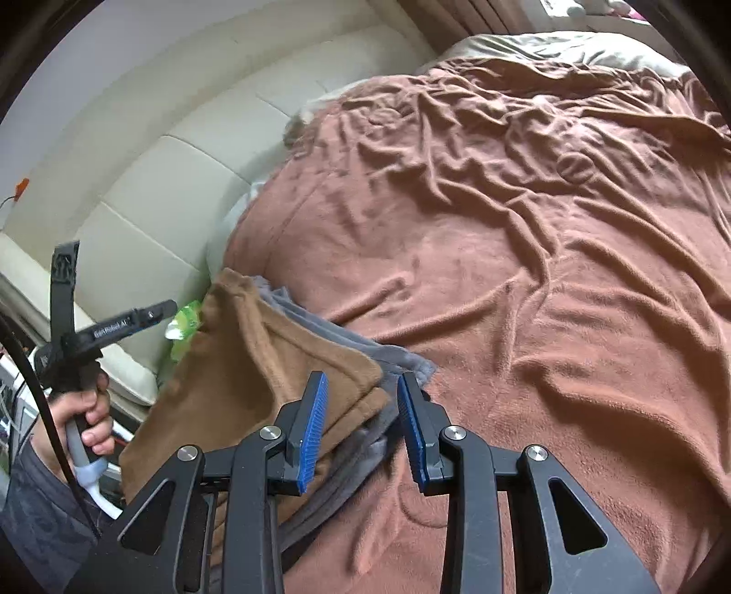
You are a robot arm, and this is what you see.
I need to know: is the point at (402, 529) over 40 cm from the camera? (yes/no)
no
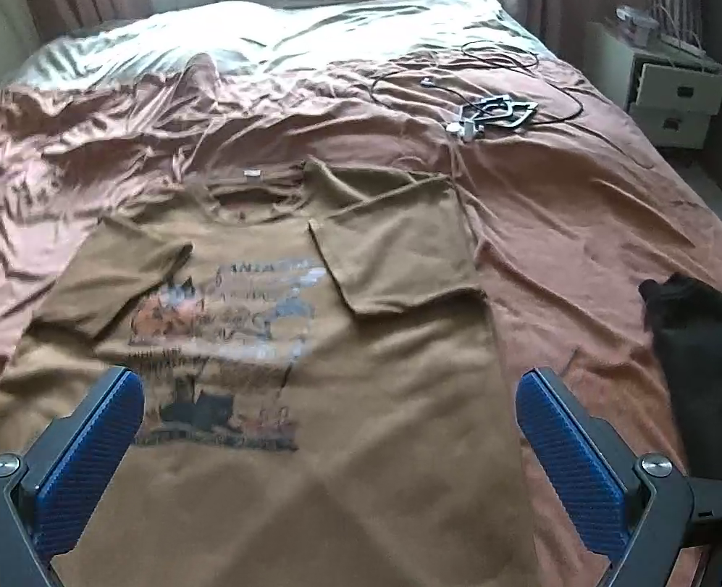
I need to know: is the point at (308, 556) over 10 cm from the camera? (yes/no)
yes
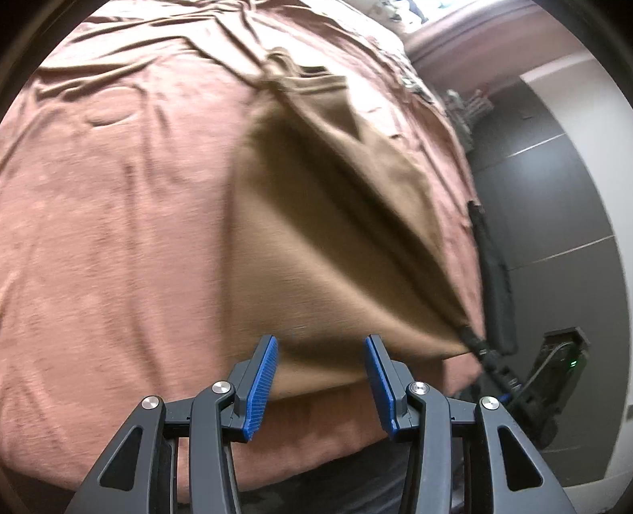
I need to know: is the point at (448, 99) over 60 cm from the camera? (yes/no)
yes
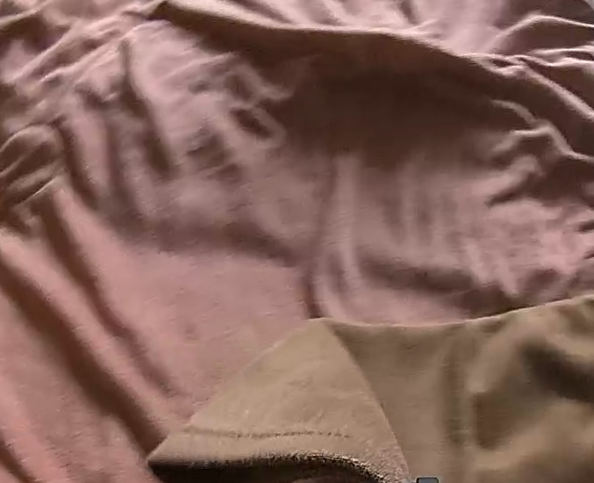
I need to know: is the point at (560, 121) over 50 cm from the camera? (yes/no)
no
